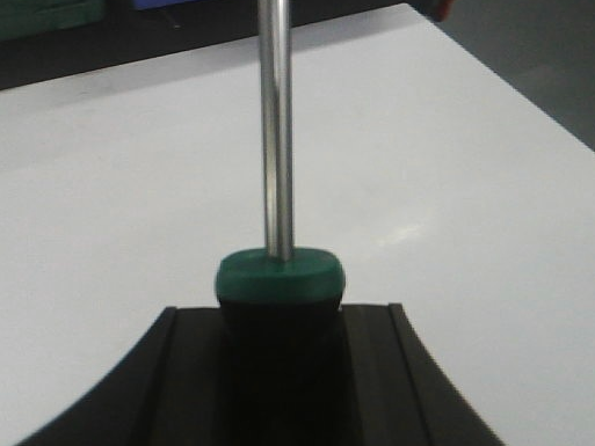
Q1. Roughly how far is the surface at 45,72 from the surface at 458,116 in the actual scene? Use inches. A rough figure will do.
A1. 21 in

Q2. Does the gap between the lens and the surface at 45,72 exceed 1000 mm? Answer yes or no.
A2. no

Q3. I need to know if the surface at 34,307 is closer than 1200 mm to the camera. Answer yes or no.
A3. yes

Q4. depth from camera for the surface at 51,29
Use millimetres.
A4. 735 mm

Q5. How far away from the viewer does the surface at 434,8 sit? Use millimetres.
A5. 978 mm

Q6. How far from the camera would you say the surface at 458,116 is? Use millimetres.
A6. 743 mm

